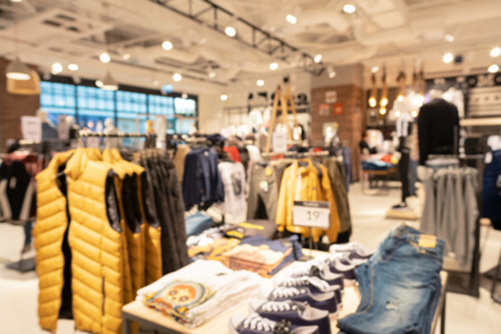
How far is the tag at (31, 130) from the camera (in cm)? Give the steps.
Edge pixels: (34, 116), (34, 141)
Real span ≈ 28.4 cm
Apparent span = 141 − 116 = 25 px
Focal length ≈ 330 px
Depth = focal length × real span / apparent span = 330 × 28.4 / 25 = 374.9 cm
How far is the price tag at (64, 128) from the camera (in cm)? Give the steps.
Edge pixels: (64, 114), (62, 139)
Real span ≈ 27.8 cm
Apparent span = √((64 − 62)² + (139 − 114)²) = 25 px
Depth = focal length × real span / apparent span = 330 × 27.8 / 25 = 367.0 cm
